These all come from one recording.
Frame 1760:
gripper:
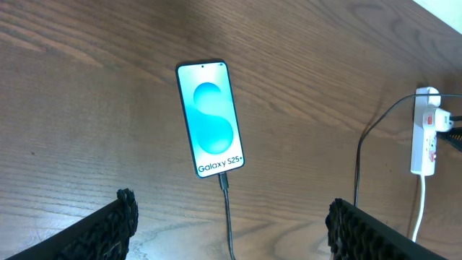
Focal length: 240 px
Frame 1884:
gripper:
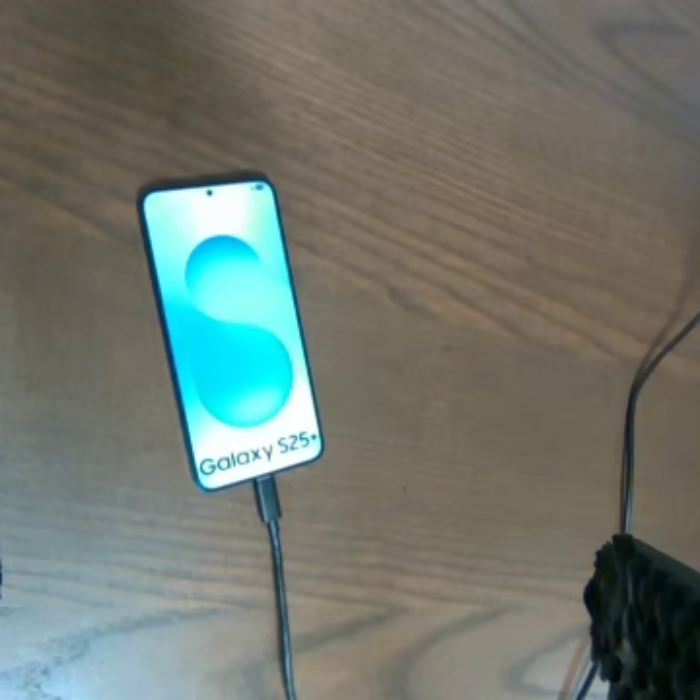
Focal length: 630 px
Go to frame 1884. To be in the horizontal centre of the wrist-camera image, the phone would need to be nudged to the right.
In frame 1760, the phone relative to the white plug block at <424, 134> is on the left.
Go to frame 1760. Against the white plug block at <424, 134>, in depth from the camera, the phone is closer.
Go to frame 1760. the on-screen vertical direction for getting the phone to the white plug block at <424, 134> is down
